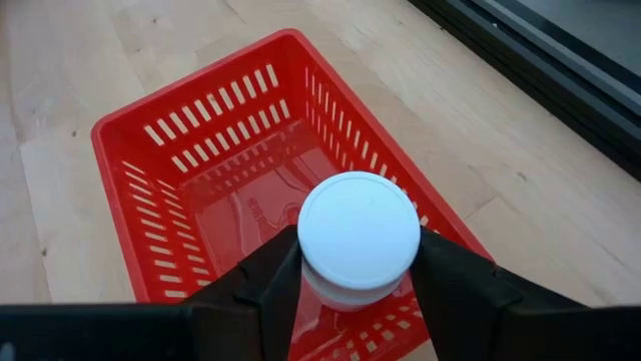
Should the basket at (216,151) be slid right or left to be centred horizontally, assuming the camera doesn't move?
A: left B: right
-> B
To be at the white cap at (359,226), must the basket at (216,151) go farther from the camera or closer to it?
A: closer B: farther
-> A
Which way across the photo must the white cap at (359,226) be dragged so that it reaches the basket at (216,151)? Select right or left.
A: right B: left
-> B
